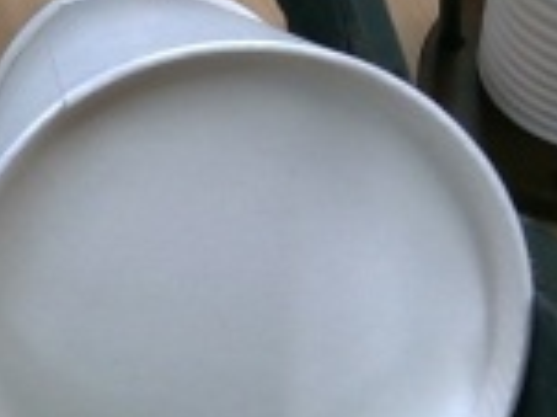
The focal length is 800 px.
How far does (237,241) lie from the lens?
7.6 centimetres

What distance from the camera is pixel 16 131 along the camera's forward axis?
0.232ft

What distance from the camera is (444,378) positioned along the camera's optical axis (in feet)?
0.27

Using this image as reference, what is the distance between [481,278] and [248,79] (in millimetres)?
30

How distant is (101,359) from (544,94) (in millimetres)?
191

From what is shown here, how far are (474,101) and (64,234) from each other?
209 mm

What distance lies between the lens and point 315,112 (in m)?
0.07

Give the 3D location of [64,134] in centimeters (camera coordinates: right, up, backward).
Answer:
(-1.9, 0.7, -7.0)

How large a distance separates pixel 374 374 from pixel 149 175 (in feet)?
0.10

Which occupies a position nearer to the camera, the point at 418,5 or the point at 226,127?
the point at 226,127

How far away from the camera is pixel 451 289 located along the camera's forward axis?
0.08m

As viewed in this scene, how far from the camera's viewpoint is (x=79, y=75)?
0.07 metres

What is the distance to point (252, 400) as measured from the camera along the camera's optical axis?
8.0 centimetres

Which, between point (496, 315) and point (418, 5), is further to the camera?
point (418, 5)

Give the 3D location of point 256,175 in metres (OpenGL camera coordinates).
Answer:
(-0.002, 0.003, -0.075)

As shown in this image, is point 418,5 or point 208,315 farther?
point 418,5

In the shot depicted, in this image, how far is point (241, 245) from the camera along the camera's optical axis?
0.250 feet

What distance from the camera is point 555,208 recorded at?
24.2cm

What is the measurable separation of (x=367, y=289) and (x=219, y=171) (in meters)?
0.02

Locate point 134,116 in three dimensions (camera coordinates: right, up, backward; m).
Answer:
(-0.013, 0.008, -0.071)
